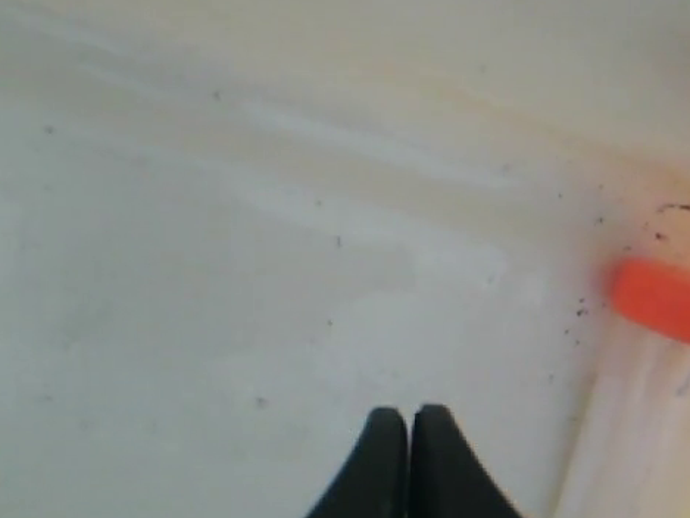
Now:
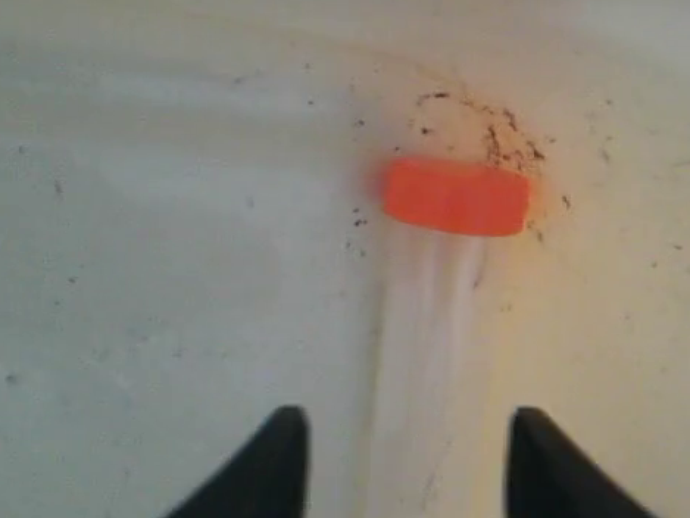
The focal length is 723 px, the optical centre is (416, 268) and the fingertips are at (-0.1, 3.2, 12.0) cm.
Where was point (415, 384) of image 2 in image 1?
[605, 476]
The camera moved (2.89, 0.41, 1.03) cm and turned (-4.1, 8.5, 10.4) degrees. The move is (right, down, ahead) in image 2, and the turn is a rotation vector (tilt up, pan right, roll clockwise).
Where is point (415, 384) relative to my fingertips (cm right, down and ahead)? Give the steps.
Same point in image 1: (605, 476)
Lens distortion: small
Without the rotation = (605, 476) rotated by (4.1, -8.5, -10.4) degrees = (520, 390)
Parallax in x = 520 - 415 = 105 px
Pixels from centre = 520 - 416 = 104 px
Depth = (focal length * move right - pixels from centre * move ahead) / parallax = (723 * 2.89 - 104 * 1.03) / 105 = (2089.47 - 107.12) / 105 = 1982.35 / 105 = 18.9 cm
Right of the camera = (x - centre x) * depth / focal length = (415 - 416) * 18.9 / 723 = 0.0 cm
Down from the camera = (y - centre y) * depth / focal length = (384 - 268) * 18.9 / 723 = 3.0 cm
Offset = (right, down, depth) - fingertips = (0.0, 3.0, 18.9) - (-0.1, 3.2, 12.0) = (0.1, -0.2, 6.9) cm
If I closed now, would that point be between the fingertips? no
